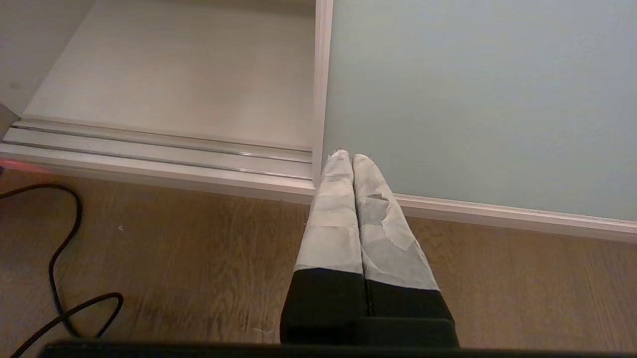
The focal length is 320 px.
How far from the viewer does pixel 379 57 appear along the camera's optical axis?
0.357 metres

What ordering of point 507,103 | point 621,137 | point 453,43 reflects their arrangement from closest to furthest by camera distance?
point 453,43 < point 507,103 < point 621,137

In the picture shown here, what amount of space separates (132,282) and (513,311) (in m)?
0.794

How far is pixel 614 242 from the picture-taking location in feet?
2.439

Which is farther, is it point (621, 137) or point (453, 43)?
point (621, 137)

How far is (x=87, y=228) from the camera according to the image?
0.697m

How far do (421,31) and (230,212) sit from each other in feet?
1.824

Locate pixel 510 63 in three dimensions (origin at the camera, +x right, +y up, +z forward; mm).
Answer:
(210, 127, 348)

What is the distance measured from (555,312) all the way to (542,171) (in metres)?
0.345

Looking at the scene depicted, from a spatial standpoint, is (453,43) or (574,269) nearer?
(453,43)

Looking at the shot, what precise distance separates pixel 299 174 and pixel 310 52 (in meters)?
0.350

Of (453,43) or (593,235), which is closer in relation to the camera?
(453,43)

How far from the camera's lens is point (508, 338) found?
2.115 ft

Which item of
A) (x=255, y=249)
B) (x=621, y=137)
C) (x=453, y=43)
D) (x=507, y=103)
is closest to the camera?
(x=453, y=43)

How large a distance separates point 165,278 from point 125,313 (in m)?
0.094

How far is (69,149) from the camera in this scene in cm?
70.4

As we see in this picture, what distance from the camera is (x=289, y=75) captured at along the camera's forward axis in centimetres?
80.8

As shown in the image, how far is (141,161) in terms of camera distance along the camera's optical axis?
2.291ft

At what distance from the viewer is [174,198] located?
2.419ft

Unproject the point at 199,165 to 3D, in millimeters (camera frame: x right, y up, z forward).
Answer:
(-260, 31, 699)

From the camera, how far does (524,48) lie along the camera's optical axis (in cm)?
33.0

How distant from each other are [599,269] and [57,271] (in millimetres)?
1171

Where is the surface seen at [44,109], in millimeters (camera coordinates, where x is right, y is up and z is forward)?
(-636, 162, 736)
